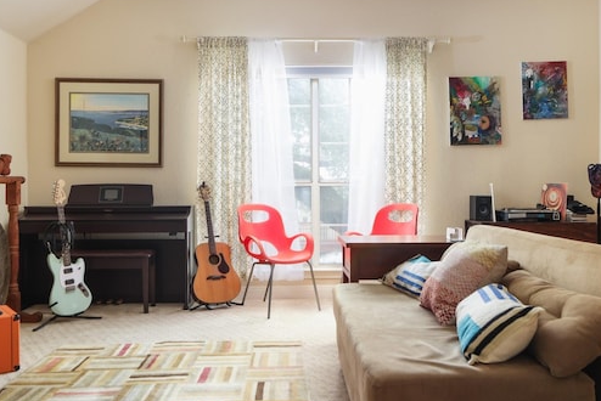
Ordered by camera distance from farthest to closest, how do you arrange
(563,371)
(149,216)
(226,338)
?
(149,216), (226,338), (563,371)

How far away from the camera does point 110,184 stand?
4721mm

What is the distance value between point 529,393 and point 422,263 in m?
1.43

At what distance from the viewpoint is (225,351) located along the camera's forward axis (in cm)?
328

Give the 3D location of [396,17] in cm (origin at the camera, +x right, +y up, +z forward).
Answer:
(87, 167, 481)

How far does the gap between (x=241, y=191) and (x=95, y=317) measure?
1.56 meters

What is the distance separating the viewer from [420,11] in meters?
4.81

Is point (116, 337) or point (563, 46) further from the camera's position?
point (563, 46)

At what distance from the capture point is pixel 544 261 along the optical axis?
2205 millimetres

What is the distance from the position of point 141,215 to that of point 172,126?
2.98 feet

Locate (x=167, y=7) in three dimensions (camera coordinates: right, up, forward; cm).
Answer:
(-119, 173, 480)

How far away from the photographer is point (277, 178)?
480cm

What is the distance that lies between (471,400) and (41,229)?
3.74 m

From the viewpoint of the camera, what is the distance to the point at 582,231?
4.40 m

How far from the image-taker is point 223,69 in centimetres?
475

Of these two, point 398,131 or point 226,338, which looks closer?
point 226,338

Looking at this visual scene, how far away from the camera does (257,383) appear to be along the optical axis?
2.76m

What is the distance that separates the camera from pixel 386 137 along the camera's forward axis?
475 centimetres

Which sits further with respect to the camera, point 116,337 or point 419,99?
point 419,99

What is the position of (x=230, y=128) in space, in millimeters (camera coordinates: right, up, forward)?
(-620, 644, 4757)

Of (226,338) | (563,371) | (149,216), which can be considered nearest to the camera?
(563,371)

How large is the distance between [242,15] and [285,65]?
1.91 feet

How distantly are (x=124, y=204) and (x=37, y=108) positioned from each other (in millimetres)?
1195
